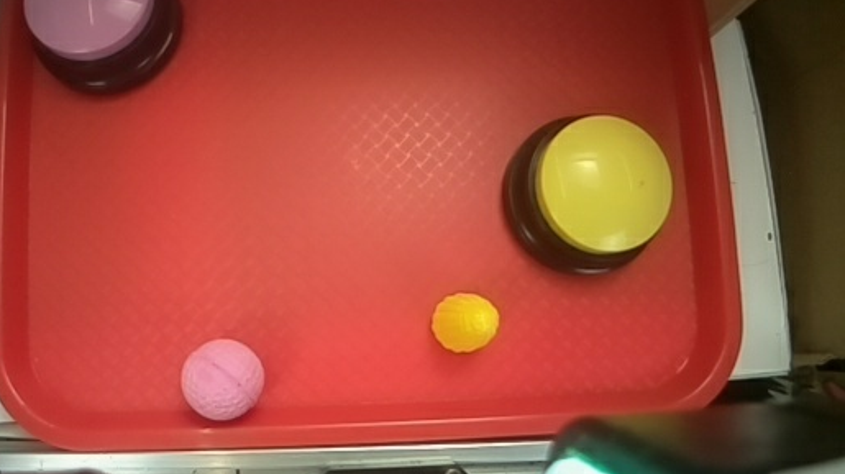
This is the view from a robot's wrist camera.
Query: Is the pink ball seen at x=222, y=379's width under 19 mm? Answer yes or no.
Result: No
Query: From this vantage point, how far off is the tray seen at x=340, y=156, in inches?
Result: 12 in
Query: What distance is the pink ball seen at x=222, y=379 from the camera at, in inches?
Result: 10 in
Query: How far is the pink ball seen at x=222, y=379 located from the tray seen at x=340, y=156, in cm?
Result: 14 cm
